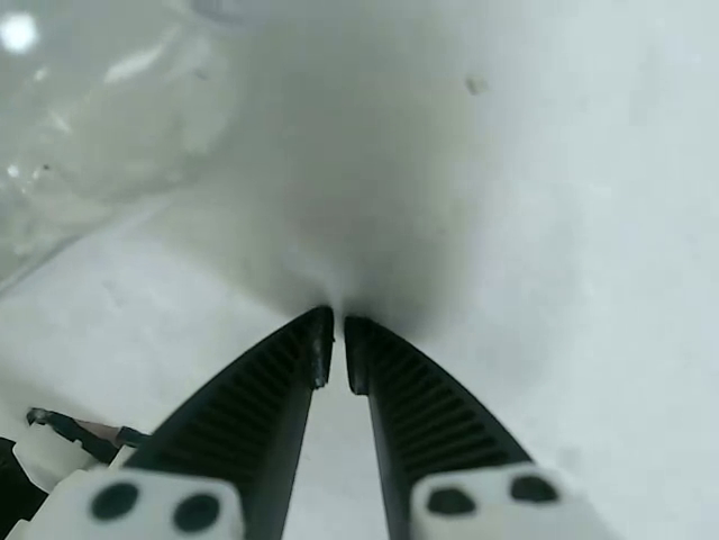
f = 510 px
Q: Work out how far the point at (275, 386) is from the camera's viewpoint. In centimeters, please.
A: 10
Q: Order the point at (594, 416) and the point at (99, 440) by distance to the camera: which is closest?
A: point at (594, 416)
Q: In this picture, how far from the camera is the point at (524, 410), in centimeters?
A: 12
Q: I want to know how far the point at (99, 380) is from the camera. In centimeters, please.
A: 19
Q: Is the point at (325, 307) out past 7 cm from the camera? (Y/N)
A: Y
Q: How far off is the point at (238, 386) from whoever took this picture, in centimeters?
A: 10
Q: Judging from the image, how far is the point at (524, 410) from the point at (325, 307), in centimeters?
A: 6
